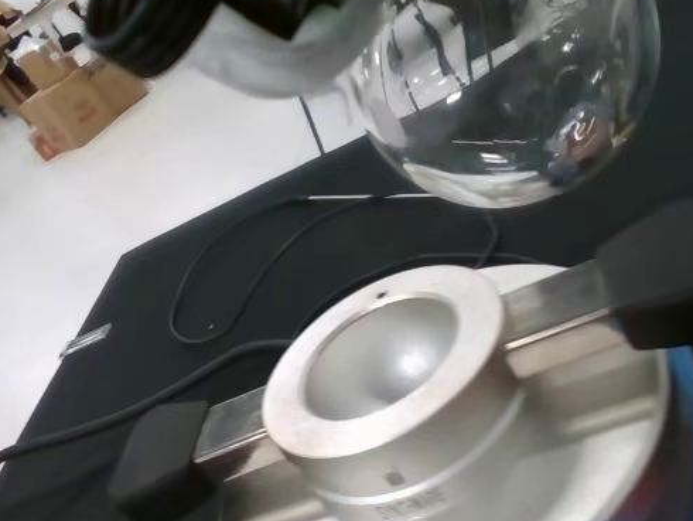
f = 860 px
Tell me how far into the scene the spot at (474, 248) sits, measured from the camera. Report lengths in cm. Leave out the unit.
51
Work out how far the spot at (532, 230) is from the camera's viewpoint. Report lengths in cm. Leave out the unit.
49
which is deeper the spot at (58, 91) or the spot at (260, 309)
spot at (58, 91)
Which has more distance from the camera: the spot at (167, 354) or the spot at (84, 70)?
spot at (84, 70)
